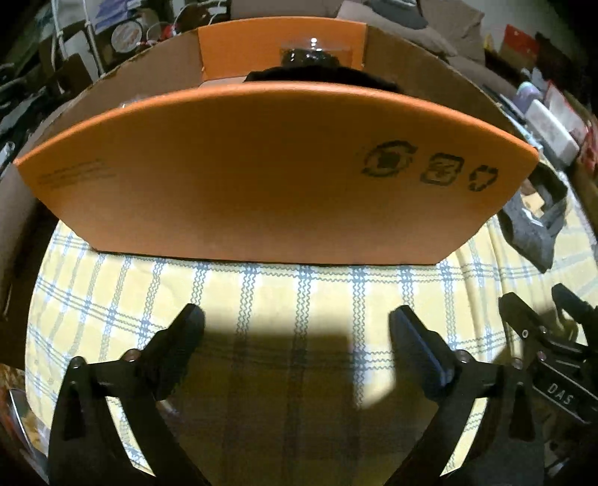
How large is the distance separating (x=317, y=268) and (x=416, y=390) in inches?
3.42

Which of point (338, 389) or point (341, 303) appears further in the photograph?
point (341, 303)

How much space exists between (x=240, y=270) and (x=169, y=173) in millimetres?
70

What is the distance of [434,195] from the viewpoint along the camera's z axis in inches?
2.70

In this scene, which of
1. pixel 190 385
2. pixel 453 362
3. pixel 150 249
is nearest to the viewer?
pixel 453 362

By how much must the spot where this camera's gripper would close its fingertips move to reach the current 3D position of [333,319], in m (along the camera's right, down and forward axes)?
(0.018, 0.004, -0.021)

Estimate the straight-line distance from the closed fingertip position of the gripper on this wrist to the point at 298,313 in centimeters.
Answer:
2.0

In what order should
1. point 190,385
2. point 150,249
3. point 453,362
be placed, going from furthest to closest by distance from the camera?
point 150,249 > point 190,385 > point 453,362

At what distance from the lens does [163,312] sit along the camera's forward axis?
0.11m

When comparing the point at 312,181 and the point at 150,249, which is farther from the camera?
the point at 150,249

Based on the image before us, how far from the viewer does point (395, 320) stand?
10.0cm

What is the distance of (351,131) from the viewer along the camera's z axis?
0.167 ft

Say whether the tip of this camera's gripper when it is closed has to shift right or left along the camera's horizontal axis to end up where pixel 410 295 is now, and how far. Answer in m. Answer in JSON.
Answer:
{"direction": "right", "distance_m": 0.063}

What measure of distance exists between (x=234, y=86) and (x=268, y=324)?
10.0 cm

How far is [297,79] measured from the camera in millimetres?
151

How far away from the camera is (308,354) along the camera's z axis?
0.10 metres

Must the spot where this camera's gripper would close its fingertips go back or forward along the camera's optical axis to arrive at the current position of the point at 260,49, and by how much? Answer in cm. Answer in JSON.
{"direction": "forward", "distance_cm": 9.8}

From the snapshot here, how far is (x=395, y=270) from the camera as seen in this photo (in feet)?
0.40

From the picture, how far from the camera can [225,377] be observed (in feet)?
0.31

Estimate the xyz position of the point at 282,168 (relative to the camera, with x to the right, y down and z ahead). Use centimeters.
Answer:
(-0.4, -2.1, 6.3)

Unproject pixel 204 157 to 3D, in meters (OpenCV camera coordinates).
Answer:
(-0.026, -0.024, 0.058)

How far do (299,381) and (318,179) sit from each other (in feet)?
0.29

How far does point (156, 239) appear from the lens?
101mm

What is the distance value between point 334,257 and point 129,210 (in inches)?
3.88

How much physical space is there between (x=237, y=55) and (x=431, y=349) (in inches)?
14.38

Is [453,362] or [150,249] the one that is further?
[150,249]

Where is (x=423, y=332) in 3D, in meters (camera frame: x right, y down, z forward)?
(0.052, 0.038, 0.080)
